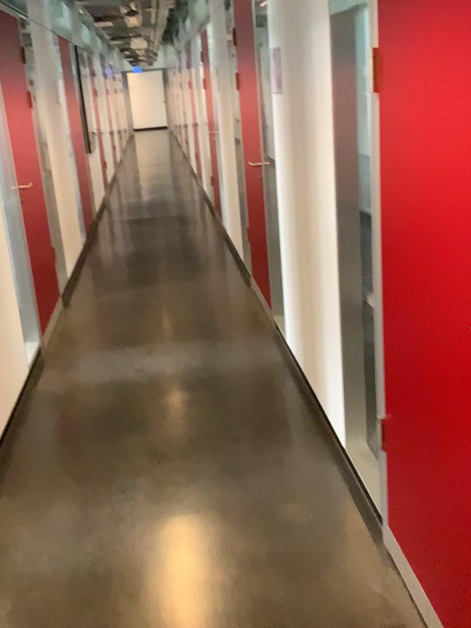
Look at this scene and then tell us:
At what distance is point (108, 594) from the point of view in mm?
2334

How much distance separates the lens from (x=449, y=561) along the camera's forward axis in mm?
1858

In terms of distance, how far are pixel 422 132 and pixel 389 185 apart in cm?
29

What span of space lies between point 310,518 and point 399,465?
1.86 ft

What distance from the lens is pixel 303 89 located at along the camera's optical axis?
9.03 ft

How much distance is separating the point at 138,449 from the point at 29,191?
6.47 ft

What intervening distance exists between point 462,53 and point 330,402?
2045 millimetres

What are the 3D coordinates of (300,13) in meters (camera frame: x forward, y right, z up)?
(2.74, 0.26, 1.19)

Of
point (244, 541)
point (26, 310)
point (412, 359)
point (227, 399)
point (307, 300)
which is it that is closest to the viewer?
point (412, 359)

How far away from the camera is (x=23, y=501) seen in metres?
2.88

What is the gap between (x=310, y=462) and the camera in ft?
9.95

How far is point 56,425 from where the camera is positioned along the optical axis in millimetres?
3523

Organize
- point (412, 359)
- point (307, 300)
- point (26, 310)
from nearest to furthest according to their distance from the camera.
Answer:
point (412, 359), point (307, 300), point (26, 310)

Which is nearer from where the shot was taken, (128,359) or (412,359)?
(412,359)

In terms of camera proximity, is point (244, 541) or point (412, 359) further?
point (244, 541)

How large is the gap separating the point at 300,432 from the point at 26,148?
256 centimetres

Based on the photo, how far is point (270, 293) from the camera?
15.4ft

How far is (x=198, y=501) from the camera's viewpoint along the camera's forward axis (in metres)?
2.80

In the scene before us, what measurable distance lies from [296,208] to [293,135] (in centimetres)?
32

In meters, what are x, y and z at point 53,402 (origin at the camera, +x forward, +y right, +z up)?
(3.79, -0.98, -0.48)

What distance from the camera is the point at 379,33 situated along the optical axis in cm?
193

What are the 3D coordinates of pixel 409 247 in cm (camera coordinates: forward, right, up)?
(190, 47, 18)
